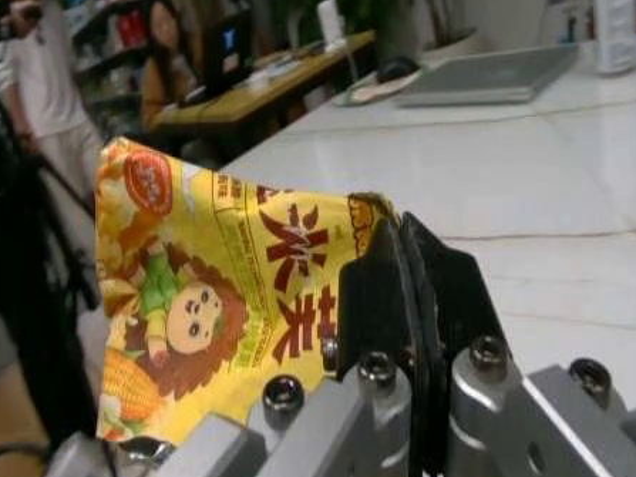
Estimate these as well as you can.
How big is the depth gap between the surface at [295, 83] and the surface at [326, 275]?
1.75 m.
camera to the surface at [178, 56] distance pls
2.66 m.
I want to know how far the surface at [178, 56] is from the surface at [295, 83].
1.07 m.
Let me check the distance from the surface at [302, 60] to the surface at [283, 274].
2.09 m.
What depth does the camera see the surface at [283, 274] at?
0.15 m.
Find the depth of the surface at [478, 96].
0.80 m.
